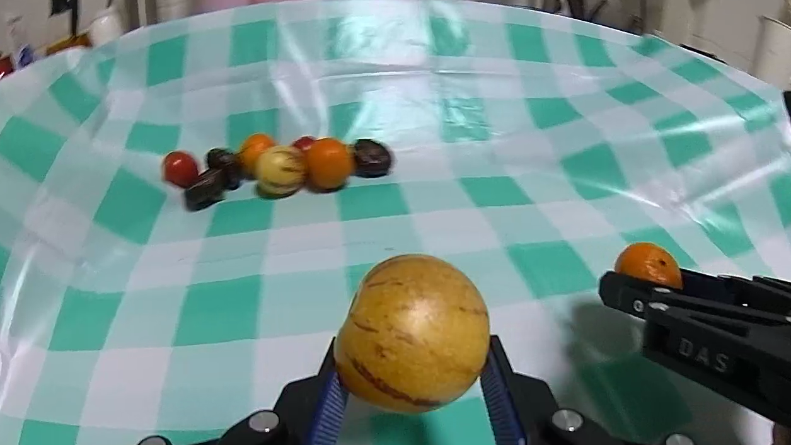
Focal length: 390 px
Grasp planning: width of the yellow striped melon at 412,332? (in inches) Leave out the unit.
1.6
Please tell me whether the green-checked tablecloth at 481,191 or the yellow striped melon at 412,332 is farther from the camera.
green-checked tablecloth
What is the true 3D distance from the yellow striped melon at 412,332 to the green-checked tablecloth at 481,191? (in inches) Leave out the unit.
10.7
